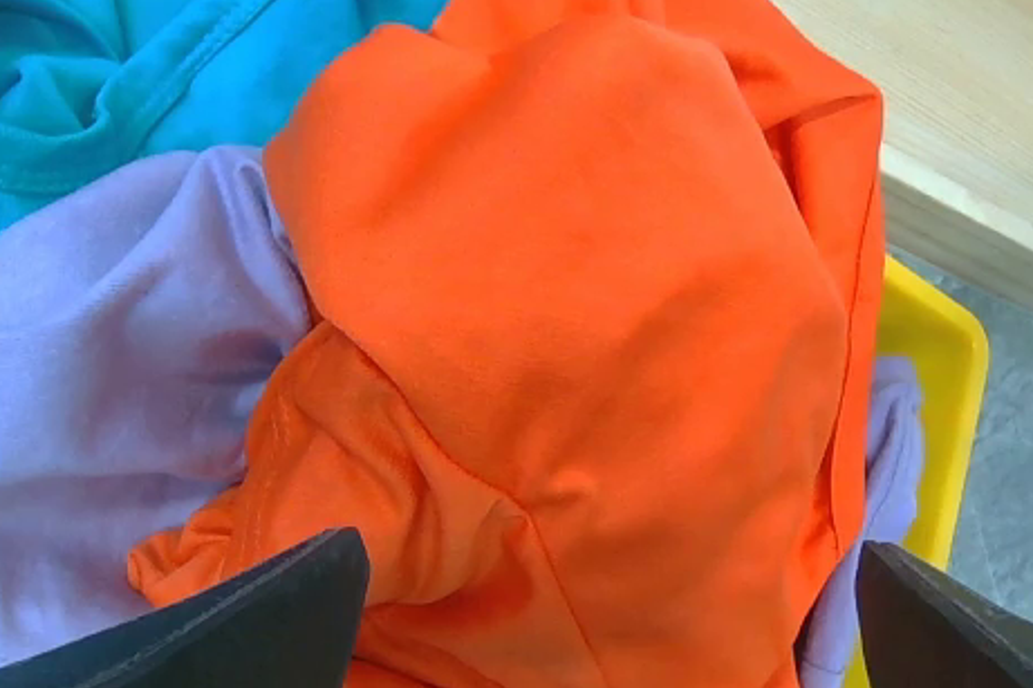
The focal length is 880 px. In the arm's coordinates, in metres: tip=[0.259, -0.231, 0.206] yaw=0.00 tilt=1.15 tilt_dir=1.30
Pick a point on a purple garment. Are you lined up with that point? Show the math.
Purple garment: pixel (106, 344)
Going straight down, the gripper lands at: (442, 576)
Offset right in the image ~ -0.079 m
Offset up in the image ~ 0.046 m
Image right, in the arm's axes = (cos(yaw), sin(yaw)) = (cos(0.00), sin(0.00)) = (1.000, 0.000)
Image up, in the arm's axes = (-sin(yaw), cos(yaw)) = (0.000, 1.000)
Move = offset right * image right + offset up * image up = -0.079 * (1.000, 0.000) + 0.046 * (0.000, 1.000) = (-0.079, 0.046) m
Target = tip + move = (0.259, -0.231) + (-0.079, 0.046) = (0.180, -0.185) m
Length of the move = sqrt((-0.079)**2 + 0.046**2) = 0.091 m
Lined up (within 0.02 m)? 0.091 >= 0.02, so no
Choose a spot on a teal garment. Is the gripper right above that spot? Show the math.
Teal garment: pixel (106, 36)
Going straight down, the gripper lands at: (442, 576)
Offset right in the image ~ -0.091 m
Offset up in the image ~ 0.145 m
Image right, in the arm's axes = (cos(yaw), sin(yaw)) = (cos(0.00), sin(0.00)) = (1.000, 0.000)
Image up, in the arm's axes = (-sin(yaw), cos(yaw)) = (0.000, 1.000)
Move = offset right * image right + offset up * image up = -0.091 * (1.000, 0.000) + 0.145 * (0.000, 1.000) = (-0.091, 0.145) m
Target = tip + move = (0.259, -0.231) + (-0.091, 0.145) = (0.168, -0.086) m
Length of the move = sqrt((-0.091)**2 + 0.145**2) = 0.171 m
Lined up (within 0.02 m)? 0.171 >= 0.02, so no
